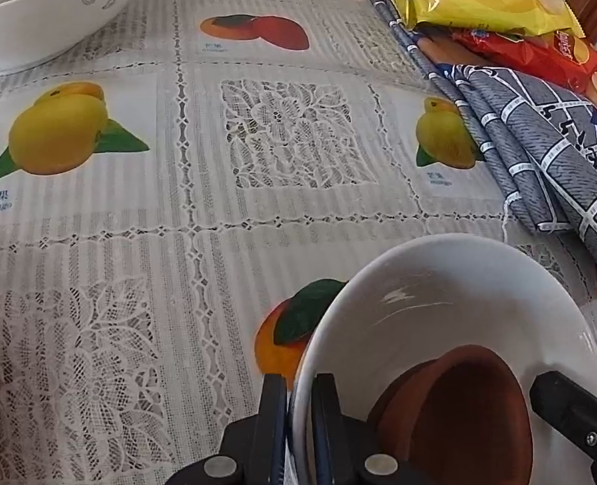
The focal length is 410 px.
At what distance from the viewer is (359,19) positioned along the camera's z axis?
1.125ft

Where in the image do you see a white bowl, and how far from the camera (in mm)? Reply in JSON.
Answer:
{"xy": [437, 285], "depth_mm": 134}

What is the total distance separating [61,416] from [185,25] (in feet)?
0.881

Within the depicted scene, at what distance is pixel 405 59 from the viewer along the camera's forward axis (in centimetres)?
32.3

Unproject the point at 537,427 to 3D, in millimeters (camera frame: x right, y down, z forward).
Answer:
(96, 71, 131)

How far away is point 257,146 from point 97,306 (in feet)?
0.390

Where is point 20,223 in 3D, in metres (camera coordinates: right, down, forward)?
(-0.128, -0.012, 0.159)

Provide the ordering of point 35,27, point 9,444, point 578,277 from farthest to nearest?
point 578,277 → point 35,27 → point 9,444

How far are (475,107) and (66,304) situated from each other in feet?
0.920

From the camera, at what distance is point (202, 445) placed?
0.442ft

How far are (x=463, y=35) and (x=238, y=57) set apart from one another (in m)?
0.236

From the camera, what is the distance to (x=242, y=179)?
20.3 cm

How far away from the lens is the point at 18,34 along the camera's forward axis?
164mm

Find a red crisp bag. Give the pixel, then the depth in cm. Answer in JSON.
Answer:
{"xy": [543, 52], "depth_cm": 33.3}

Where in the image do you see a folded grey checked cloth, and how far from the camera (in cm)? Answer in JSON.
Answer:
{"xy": [570, 179], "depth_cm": 21.1}

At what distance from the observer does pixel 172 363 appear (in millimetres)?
148

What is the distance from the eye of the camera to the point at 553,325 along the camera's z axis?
132 mm

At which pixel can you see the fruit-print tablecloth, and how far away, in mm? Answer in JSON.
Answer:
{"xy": [169, 233], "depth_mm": 177}

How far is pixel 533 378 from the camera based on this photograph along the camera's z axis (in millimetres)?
136

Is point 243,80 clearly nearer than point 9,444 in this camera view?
No

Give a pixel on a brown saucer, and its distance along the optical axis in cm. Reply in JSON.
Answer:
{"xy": [463, 419], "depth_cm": 11.3}

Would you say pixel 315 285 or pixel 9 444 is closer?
pixel 9 444
